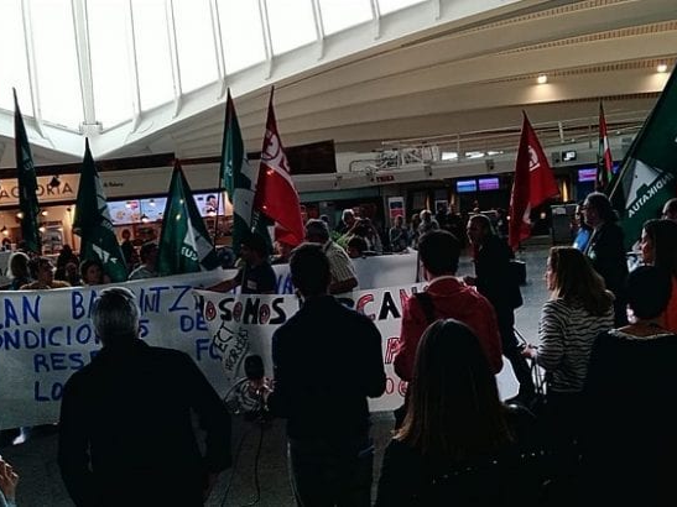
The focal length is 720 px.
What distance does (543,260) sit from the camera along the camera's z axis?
2024cm

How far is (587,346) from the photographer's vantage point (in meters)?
3.88

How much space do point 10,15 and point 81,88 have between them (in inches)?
153

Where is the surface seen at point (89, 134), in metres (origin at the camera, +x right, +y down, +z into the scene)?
(-9.48, -4.56, 27.98)

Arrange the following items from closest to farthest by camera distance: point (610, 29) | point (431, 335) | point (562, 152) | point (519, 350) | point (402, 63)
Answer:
point (431, 335), point (519, 350), point (610, 29), point (402, 63), point (562, 152)

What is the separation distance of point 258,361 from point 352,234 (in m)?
5.21

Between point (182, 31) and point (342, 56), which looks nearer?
point (342, 56)

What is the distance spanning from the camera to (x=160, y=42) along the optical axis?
2531 cm

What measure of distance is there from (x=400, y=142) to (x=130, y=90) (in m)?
11.9

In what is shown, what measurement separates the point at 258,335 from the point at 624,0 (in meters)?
15.0

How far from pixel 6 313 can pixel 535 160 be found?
6.02 meters

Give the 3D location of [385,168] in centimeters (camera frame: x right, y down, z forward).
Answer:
(189, -339, 2884)

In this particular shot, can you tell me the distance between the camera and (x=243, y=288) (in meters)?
6.21

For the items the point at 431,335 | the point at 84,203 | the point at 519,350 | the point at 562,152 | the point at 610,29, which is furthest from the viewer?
the point at 562,152

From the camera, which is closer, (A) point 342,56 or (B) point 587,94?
(A) point 342,56

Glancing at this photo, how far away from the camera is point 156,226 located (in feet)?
91.5

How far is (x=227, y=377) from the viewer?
6112 mm

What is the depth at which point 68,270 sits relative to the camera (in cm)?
928

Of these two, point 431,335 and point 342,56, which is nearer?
point 431,335

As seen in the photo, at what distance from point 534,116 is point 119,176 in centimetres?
1588

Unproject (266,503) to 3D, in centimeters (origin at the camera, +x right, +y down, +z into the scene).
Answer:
(-46, 162, 469)

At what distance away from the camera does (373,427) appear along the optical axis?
6.16m

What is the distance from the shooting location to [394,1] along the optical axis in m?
18.7
